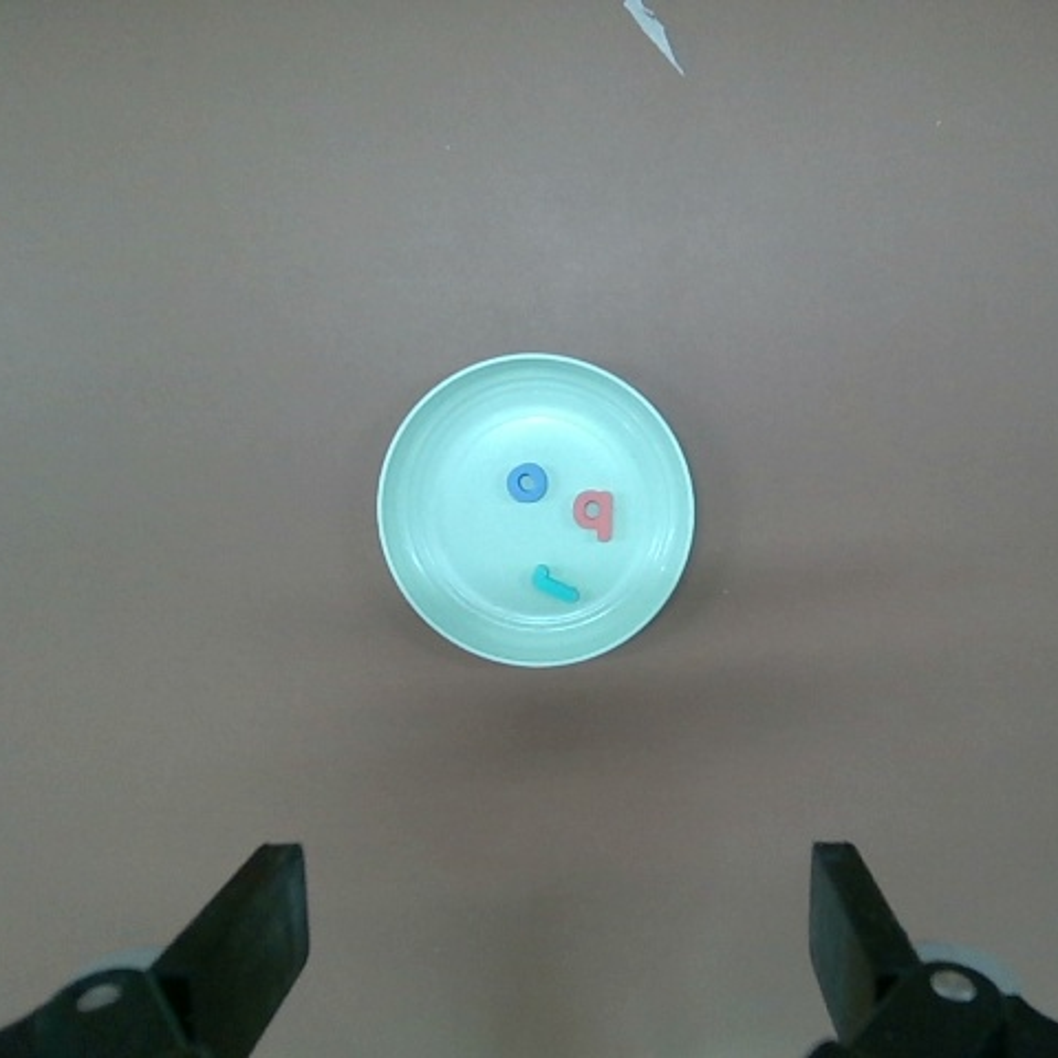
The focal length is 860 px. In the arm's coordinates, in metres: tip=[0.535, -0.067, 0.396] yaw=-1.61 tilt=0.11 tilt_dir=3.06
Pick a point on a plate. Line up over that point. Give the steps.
Plate: at (536, 508)
Going straight down, the gripper lands at: (601, 518)
Offset right in the image ≈ -0.041 m
Offset up in the image ≈ 0.007 m
Image right, in the arm's axes = (cos(yaw), sin(yaw)) = (cos(-1.61), sin(-1.61)) = (-0.039, -0.999)
Image up, in the arm's axes = (-sin(yaw), cos(yaw)) = (0.999, -0.039)
Move = offset right * image right + offset up * image up = -0.041 * (-0.039, -0.999) + 0.007 * (0.999, -0.039) = (0.009, 0.041) m
New position = tip + move = (0.535, -0.067) + (0.009, 0.041) = (0.544, -0.026) m
Length of the move = sqrt(0.009^2 + 0.041^2) = 0.042 m
Lined up already (within 0.02 m)? 0.042 >= 0.02, so no
